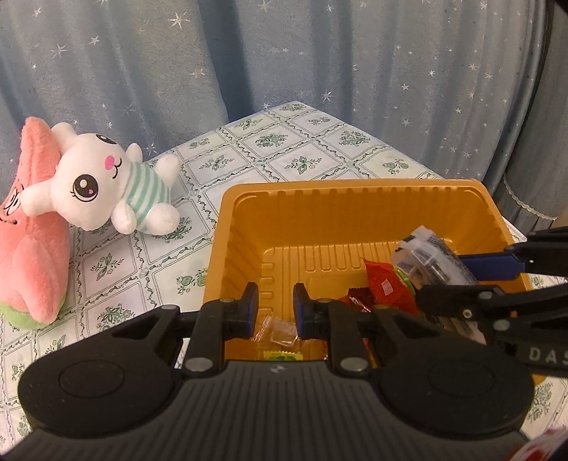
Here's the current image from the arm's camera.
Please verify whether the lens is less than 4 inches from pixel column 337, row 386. Yes.
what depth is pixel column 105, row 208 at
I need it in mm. Depth: 236 millimeters.
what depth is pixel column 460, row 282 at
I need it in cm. 12.8 centimeters or so.
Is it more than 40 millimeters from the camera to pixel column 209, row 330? Yes.
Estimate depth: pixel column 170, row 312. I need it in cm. I'd say 8.8 centimeters.
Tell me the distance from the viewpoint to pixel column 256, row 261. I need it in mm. About 248 millimeters.
